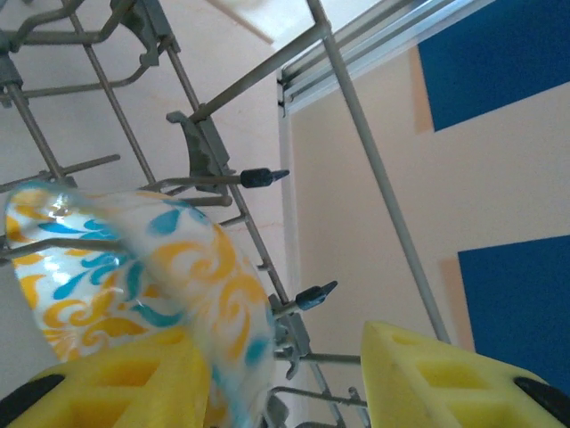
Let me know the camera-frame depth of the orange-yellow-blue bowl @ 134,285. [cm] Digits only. 16.2
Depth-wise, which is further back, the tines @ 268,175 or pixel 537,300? pixel 537,300
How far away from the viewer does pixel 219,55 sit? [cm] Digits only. 31.8
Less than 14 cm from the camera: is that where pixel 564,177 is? no
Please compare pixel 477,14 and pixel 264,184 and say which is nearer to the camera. pixel 264,184
